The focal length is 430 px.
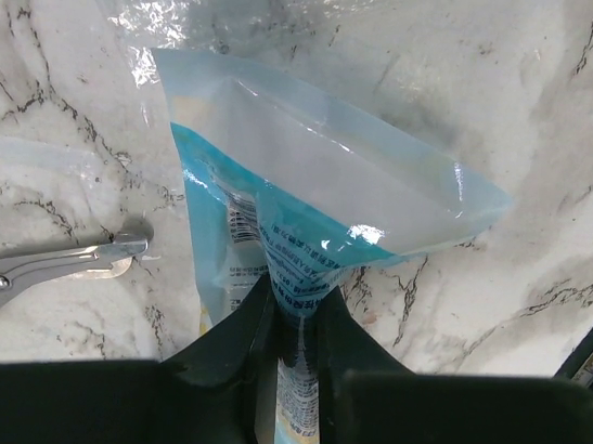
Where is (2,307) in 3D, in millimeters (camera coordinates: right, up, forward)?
(-109, -32, 159)

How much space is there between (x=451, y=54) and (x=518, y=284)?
8.8 cm

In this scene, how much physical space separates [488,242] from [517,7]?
7.2 cm

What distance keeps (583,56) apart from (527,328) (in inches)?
4.02

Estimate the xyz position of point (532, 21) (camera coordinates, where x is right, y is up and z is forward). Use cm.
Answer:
(6.2, 5.3, 11.0)

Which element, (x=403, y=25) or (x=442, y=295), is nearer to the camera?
(x=403, y=25)

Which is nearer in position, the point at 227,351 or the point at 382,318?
the point at 227,351

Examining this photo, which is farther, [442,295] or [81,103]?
[442,295]

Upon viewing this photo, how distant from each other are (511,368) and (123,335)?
0.161 metres

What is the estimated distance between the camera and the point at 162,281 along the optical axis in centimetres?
15.3

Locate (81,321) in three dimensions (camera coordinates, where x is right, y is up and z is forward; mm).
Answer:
(-82, -38, 163)

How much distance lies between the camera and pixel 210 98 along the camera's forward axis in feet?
0.368

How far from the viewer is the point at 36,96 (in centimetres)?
12.2

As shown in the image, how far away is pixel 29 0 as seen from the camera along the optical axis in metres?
0.110

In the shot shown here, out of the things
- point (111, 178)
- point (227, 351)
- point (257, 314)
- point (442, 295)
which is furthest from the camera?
point (442, 295)

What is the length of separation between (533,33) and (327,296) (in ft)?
0.296

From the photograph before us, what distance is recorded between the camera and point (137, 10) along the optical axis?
0.363 ft

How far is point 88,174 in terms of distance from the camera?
133 mm

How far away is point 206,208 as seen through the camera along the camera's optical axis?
12.7 cm

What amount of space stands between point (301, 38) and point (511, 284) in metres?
0.113

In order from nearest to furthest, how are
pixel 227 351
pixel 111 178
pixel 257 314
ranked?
1. pixel 227 351
2. pixel 257 314
3. pixel 111 178

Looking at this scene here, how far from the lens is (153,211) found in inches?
5.49

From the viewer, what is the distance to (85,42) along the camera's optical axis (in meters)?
0.115
